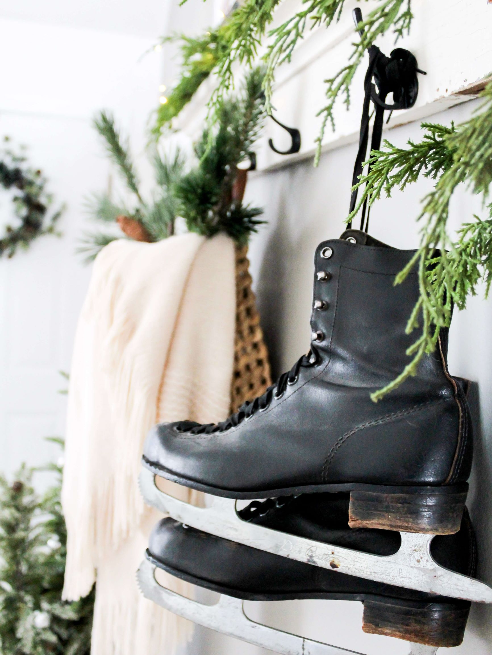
I'd like the real length of the wooden skate heel at (x=408, y=508), please. Round it.
Answer:
0.09 m
Depth reading at the wooden skate heel at (x=408, y=508)? Round it.
Answer:
0.65 m
What is the distance between the camera and the black leather boot at (x=342, y=410)? Round it.
Answer:
0.68 m
